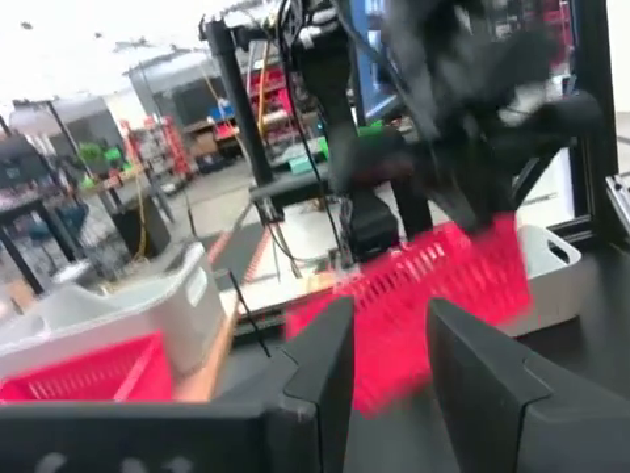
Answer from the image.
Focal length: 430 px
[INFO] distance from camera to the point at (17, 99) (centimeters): 431.8
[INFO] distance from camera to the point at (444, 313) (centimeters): 9.2
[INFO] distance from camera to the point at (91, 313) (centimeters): 50.9
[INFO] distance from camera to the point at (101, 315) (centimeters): 51.0
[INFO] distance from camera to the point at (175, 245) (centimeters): 432.9
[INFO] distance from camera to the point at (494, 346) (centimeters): 7.4
